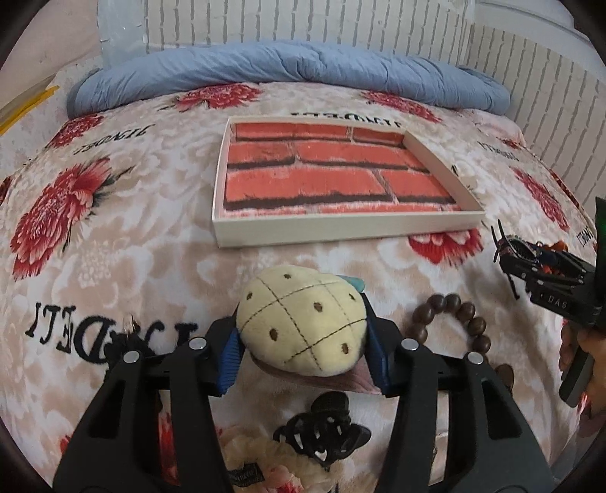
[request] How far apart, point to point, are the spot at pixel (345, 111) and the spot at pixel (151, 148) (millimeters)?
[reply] approx 415 mm
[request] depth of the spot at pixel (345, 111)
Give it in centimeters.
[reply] Its depth is about 47.4 cm.
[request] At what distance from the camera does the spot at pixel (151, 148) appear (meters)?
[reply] I'd say 0.318 m.
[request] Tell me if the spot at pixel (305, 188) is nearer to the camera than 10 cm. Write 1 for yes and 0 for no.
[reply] 0
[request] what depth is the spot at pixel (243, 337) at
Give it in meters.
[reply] Depth: 0.090 m.
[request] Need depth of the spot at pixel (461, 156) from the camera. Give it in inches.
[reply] I'd estimate 16.6 in.
